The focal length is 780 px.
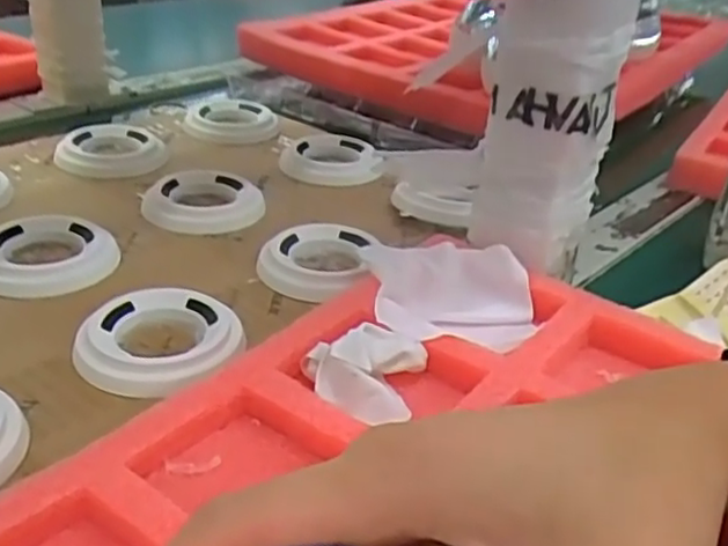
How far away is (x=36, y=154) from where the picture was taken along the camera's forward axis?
52.5 centimetres

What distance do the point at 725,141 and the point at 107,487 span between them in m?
0.547

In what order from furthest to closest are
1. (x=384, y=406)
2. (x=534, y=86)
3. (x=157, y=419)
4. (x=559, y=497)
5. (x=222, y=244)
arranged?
(x=222, y=244) > (x=534, y=86) > (x=384, y=406) > (x=157, y=419) > (x=559, y=497)

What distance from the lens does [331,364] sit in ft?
0.974

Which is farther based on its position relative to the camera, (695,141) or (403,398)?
(695,141)

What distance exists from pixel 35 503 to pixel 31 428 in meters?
0.065

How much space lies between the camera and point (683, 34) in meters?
0.859

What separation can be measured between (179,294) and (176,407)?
9.8cm

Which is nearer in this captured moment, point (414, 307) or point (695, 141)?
point (414, 307)

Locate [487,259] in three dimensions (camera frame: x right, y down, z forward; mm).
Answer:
(60, -6, 378)

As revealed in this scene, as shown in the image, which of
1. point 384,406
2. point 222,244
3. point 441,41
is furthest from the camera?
point 441,41

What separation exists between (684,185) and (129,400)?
17.12 inches

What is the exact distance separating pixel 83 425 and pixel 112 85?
0.461 meters

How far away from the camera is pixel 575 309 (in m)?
0.349

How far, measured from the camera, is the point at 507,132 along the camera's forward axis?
1.190 feet

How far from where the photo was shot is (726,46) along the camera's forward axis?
94.9 cm

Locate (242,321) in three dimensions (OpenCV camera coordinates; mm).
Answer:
(-58, 23, 368)

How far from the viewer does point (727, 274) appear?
426 mm

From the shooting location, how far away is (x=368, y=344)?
0.996 feet

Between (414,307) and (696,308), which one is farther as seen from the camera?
(696,308)

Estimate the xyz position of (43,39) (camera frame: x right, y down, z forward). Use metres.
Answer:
(-0.258, -0.187, 0.625)

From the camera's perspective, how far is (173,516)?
0.767 feet

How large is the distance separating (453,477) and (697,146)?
0.487 meters
